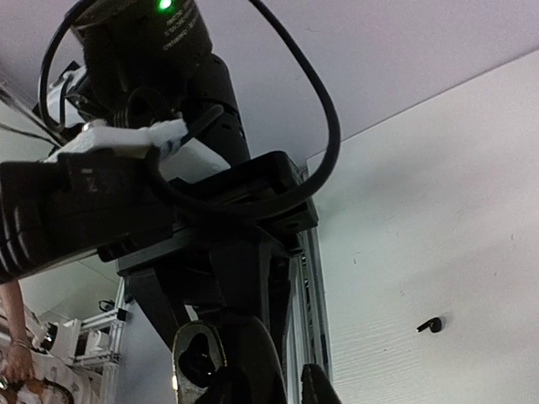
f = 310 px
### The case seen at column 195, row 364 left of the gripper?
Yes.

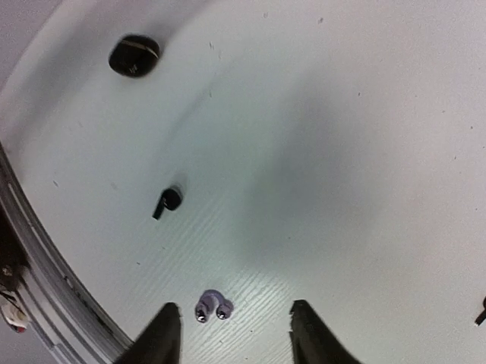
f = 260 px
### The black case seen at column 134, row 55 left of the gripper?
Yes.

